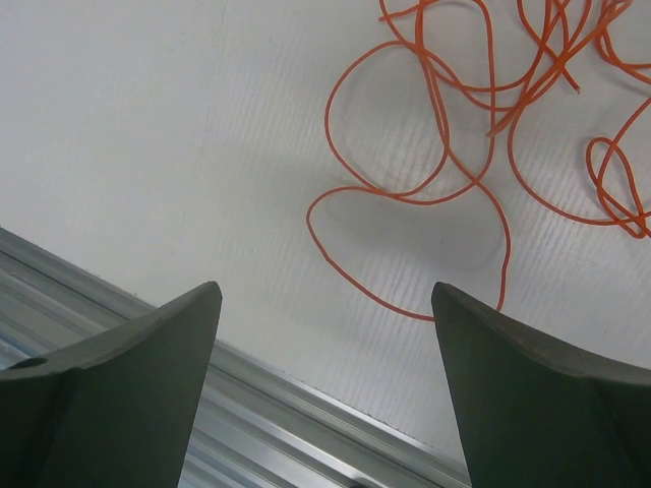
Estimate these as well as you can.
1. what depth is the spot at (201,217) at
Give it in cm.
The spot at (201,217) appears at a camera distance of 26.0 centimeters.
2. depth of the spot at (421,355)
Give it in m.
The range from the camera to the spot at (421,355) is 0.228 meters.
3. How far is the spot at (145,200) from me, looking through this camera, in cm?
In camera coordinates, the spot at (145,200) has a depth of 27.3 centimeters.
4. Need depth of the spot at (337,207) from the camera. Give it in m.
The depth of the spot at (337,207) is 0.228 meters.
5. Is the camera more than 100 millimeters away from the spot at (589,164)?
yes
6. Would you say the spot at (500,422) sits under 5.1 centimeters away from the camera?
no
